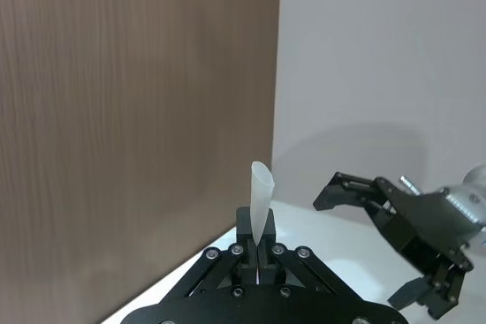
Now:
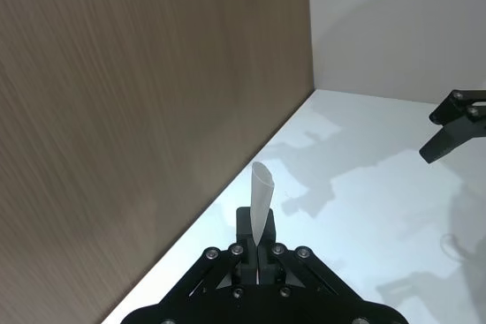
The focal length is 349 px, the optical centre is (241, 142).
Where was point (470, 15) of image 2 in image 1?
[393, 156]
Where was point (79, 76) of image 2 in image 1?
[84, 138]
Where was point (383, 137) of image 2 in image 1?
[322, 246]
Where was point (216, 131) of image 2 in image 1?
[177, 212]
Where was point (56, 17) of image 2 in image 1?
[83, 93]
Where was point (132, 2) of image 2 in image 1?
[138, 95]
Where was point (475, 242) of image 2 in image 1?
out of view
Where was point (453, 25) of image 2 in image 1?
[381, 161]
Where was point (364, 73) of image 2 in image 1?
[312, 191]
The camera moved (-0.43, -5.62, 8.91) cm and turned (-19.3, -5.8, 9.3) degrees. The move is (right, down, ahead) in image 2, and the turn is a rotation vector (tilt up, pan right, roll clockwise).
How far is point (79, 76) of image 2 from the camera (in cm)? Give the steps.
Same point in image 1: (84, 138)
Lens distortion: small
Without the rotation = (84, 138) rotated by (19.3, 5.8, -9.3) degrees = (110, 42)
Shift in y = 42 - 76 = -34 px
Pixels from centre = 42 - 142 = -100 px
Depth = (focal length * move down - pixels from centre * move ahead) / shift = (349 * (-5.62) - (-100) * 8.91) / (-34) = (-1961.38 - (-891)) / (-34) = -1070.38 / (-34) = 31.5 cm
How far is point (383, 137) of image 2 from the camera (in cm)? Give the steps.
Same point in image 1: (322, 246)
Lens distortion: small
Without the rotation = (322, 246) rotated by (19.3, 5.8, -9.3) degrees = (363, 110)
Shift in y = 110 - 137 = -27 px
Pixels from centre = 110 - 142 = -32 px
Depth = (focal length * move down - pixels from centre * move ahead) / shift = (349 * (-5.62) - (-32) * 8.91) / (-27) = (-1961.38 - (-285.12)) / (-27) = -1676.26 / (-27) = 62.1 cm
